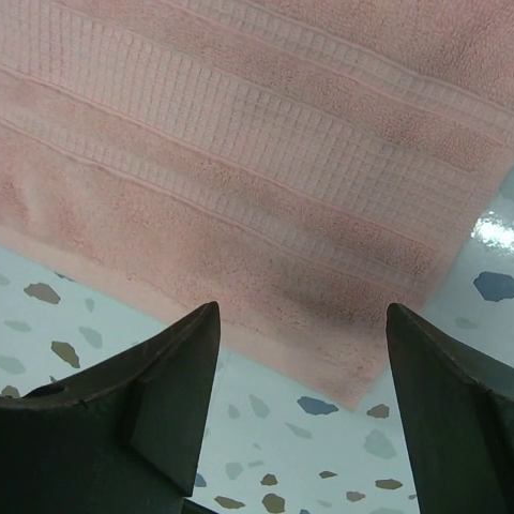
What's the approach-axis offset to the pink towel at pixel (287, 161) from the fingertips? Report lengths in inches.
~1.7 inches

How far to the left or right of where the gripper is pointing is the pink towel? Report lengths in inches.
left: 0.2 inches

